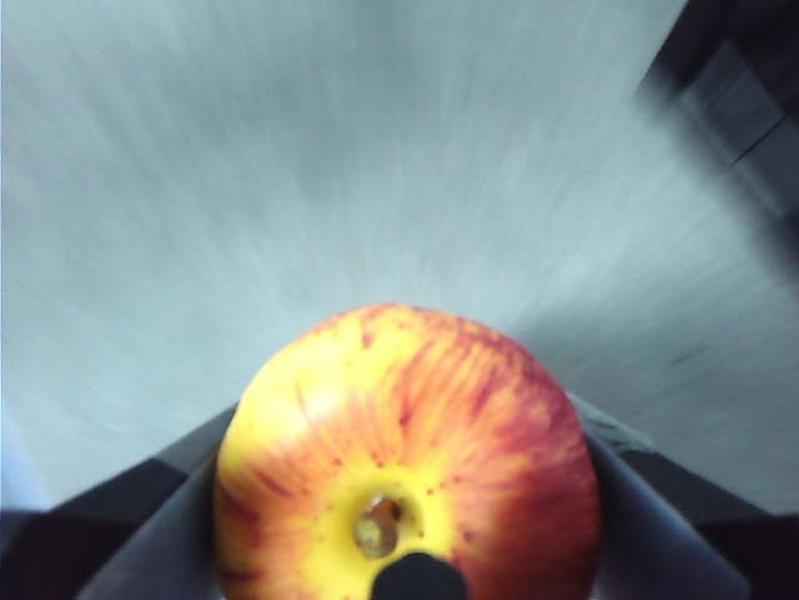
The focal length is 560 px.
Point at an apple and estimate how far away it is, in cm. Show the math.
Location: (403, 430)
Edges: (220, 451), (587, 451)
Size in the image = 587 - 220 = 367 px
Physical size: about 5.8 cm
Depth = focal length * physical size / size in the image = 560 * 5.8 / 367 = 8.9 cm
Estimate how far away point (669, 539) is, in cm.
7.9
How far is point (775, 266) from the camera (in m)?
0.219
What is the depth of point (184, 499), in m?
0.085
